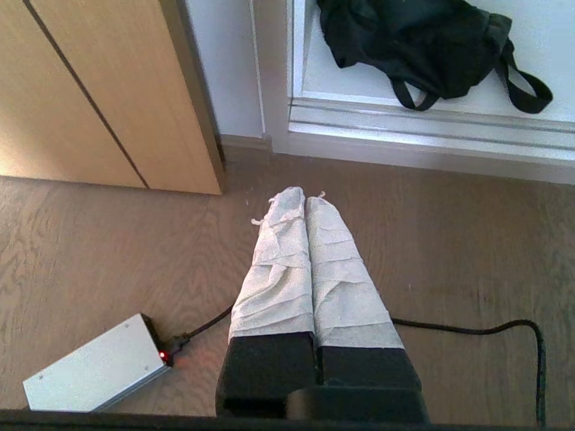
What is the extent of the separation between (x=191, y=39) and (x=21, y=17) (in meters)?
0.220

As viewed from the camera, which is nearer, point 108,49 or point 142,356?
point 108,49

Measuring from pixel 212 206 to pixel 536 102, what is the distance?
675 millimetres

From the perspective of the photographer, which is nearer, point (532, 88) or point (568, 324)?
point (568, 324)

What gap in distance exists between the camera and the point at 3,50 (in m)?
0.477

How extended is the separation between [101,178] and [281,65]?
429 mm

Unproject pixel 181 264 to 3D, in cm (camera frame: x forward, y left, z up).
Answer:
(74.7, 20.8, -9.5)

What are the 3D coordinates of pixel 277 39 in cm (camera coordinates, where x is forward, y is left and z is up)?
(58.9, 1.7, 26.5)

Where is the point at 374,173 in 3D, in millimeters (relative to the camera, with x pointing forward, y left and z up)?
(838, -181, 88)

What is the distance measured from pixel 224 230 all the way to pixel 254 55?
0.336 meters

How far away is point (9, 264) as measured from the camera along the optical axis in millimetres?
746

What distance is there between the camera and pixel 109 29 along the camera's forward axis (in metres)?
0.437

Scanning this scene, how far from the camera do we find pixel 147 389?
0.650 m

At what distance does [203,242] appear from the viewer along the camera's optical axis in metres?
0.767

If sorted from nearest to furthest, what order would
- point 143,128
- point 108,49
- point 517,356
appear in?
point 108,49, point 143,128, point 517,356

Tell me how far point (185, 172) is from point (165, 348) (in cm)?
32.1

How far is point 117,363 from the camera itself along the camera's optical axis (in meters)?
0.617

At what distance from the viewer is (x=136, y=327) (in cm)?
64.4

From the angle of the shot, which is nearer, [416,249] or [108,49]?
[108,49]

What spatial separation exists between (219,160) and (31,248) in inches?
16.93

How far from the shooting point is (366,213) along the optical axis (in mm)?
798

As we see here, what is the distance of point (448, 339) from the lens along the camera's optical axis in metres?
0.694

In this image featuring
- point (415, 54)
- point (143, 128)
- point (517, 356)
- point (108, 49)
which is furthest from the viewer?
point (415, 54)
